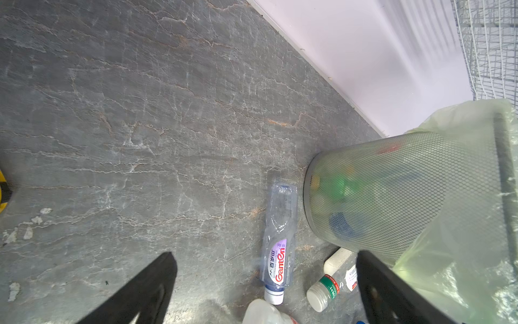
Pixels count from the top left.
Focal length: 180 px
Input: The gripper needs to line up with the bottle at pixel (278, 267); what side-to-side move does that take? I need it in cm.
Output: The left/right displacement of the bottle at pixel (278, 267) relative to the tool tip is 2.8cm right.
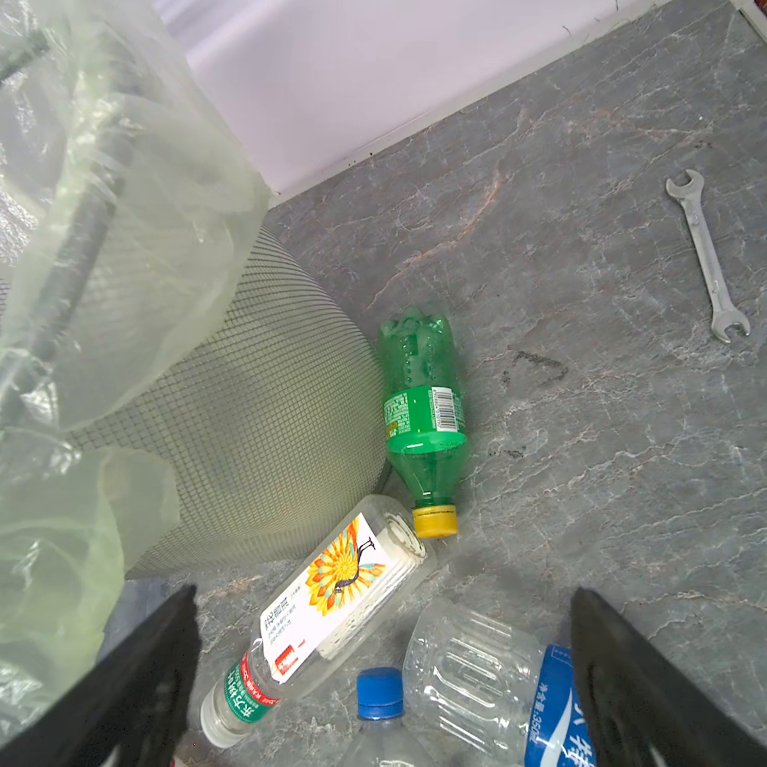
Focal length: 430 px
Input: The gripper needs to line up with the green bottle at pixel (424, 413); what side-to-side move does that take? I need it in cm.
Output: The left/right displacement of the green bottle at pixel (424, 413) relative to the tool tip is 3.3cm right.
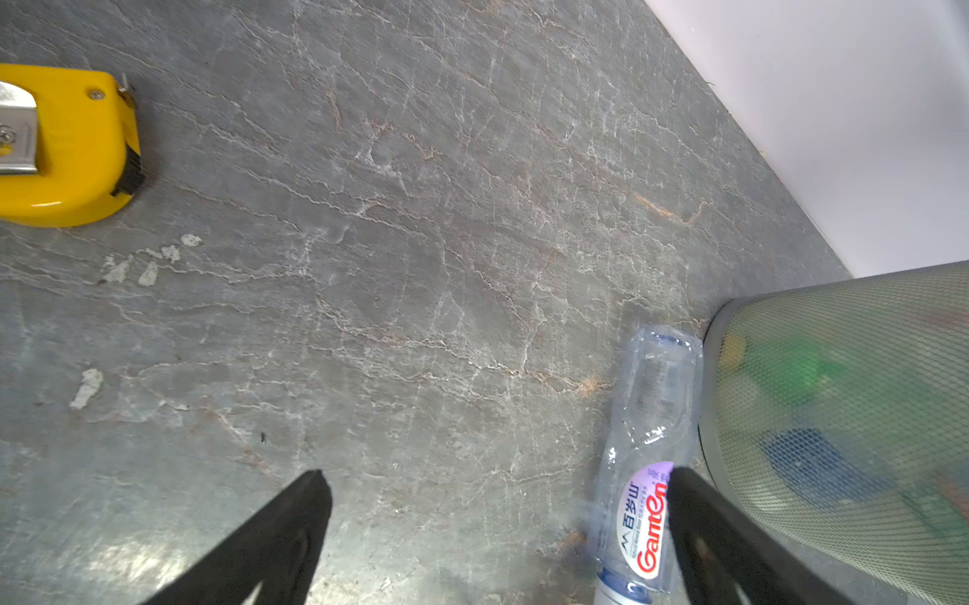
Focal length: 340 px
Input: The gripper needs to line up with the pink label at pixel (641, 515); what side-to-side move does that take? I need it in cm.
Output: The left/right displacement of the pink label at pixel (641, 515) relative to the tool tip is 9.4cm right.
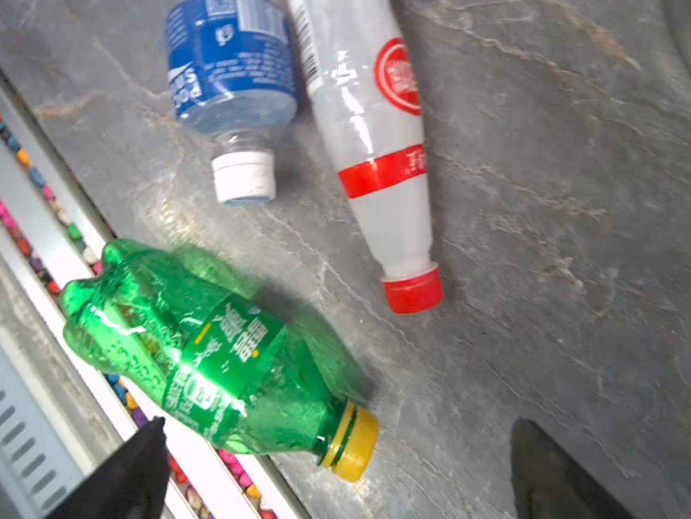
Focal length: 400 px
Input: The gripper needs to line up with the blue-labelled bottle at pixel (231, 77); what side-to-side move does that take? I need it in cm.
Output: The left/right displacement of the blue-labelled bottle at pixel (231, 77) relative to the tool tip is 4.7cm left.
